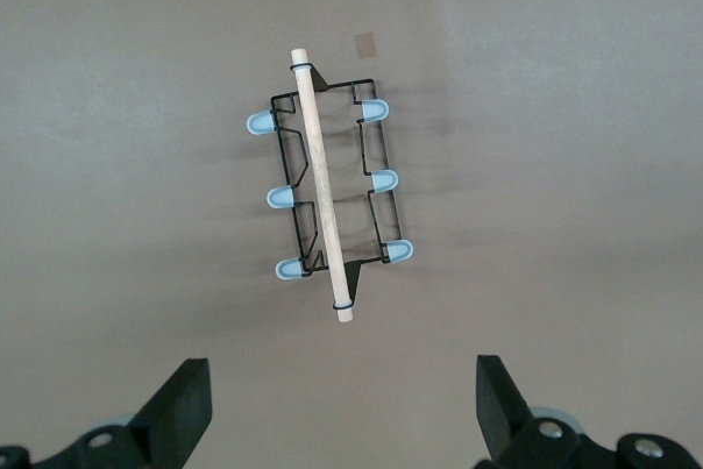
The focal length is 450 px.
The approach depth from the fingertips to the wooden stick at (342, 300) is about 24.6 centimeters.
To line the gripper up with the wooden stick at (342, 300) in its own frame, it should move 1.9 centimeters to the left and 5.7 centimeters down.
